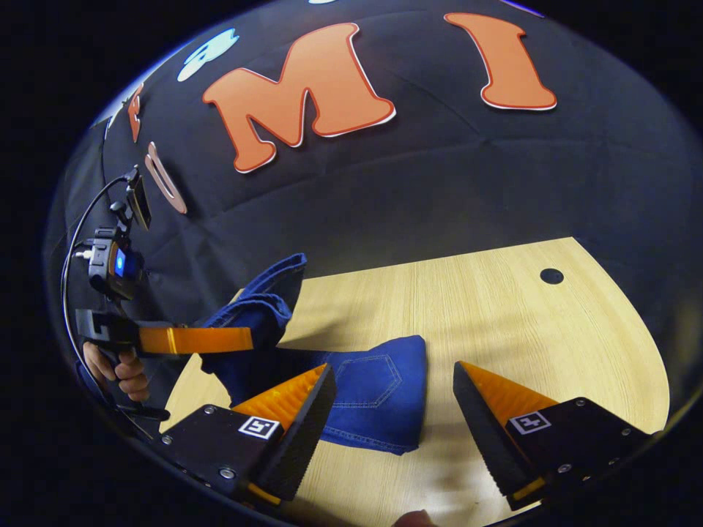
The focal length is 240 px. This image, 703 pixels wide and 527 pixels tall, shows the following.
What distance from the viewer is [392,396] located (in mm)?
290

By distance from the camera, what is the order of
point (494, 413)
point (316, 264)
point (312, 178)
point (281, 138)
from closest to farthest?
point (494, 413) < point (281, 138) < point (312, 178) < point (316, 264)

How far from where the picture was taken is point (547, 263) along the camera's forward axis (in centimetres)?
40.9

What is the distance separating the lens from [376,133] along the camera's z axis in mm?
363

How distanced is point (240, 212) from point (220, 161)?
0.561ft

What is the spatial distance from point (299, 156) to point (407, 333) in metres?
0.447

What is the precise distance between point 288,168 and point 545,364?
624 mm

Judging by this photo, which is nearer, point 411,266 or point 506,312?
point 506,312

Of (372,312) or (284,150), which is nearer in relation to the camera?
(284,150)

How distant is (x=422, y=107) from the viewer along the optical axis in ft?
1.013

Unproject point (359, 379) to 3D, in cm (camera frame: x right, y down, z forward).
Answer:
(0.7, 21.4, 34.0)

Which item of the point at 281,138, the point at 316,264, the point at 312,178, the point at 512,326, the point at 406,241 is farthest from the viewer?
the point at 316,264

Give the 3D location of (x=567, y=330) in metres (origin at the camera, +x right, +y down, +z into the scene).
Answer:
(0.358, 0.129, 0.254)

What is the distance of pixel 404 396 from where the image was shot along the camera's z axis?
284 millimetres

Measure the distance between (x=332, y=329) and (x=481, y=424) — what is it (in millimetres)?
451

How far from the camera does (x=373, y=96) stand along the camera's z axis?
0.308 m

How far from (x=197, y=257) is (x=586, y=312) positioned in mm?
1124

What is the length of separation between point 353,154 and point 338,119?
0.085 m

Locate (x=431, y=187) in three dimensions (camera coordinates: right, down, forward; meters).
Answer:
(0.155, -0.175, 0.425)

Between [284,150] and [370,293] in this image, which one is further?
[370,293]

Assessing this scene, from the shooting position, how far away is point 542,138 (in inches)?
10.85

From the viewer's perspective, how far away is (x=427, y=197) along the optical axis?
1.461 ft

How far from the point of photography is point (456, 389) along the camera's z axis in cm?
12.4
